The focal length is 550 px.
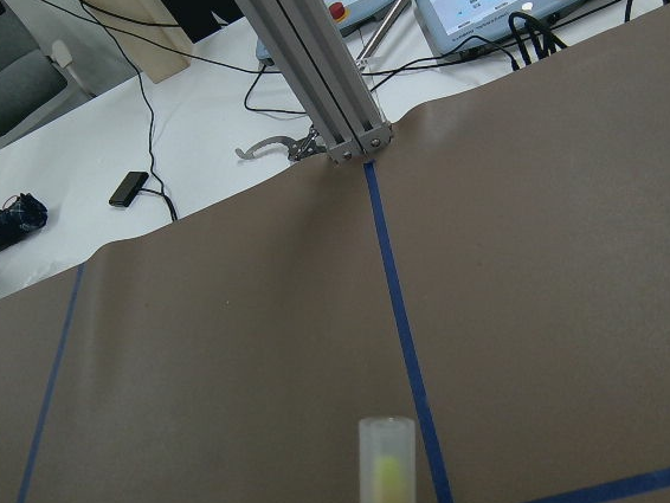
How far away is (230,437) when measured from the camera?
458mm

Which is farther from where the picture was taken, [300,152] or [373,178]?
[300,152]

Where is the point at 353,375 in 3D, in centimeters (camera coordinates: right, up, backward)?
(1.5, -10.0, -43.9)

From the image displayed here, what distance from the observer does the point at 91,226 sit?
965 mm

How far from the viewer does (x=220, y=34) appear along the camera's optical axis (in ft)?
3.876

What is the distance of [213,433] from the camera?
0.467 metres

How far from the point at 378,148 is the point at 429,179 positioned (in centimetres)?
8.0

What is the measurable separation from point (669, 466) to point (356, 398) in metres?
0.210

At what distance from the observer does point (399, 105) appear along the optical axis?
77.7 centimetres

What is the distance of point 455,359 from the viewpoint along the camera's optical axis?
1.338 feet

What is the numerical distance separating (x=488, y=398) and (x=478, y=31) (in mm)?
550

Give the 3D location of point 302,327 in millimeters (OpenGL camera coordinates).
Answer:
(-29, -68, -490)

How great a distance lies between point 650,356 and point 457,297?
141mm

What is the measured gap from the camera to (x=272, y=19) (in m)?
0.465

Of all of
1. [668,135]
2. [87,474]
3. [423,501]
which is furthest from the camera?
[87,474]

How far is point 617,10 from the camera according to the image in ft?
2.239

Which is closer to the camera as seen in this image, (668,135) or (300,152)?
(668,135)

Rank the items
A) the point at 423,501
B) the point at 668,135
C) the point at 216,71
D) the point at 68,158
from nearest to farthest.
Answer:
the point at 423,501, the point at 668,135, the point at 216,71, the point at 68,158

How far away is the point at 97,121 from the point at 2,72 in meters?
1.396

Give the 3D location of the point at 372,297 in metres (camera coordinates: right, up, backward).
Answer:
(0.032, -0.040, -0.474)

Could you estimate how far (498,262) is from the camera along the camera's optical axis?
0.438 metres

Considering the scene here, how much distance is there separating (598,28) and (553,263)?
1.394 ft

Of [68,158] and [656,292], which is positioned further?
[68,158]
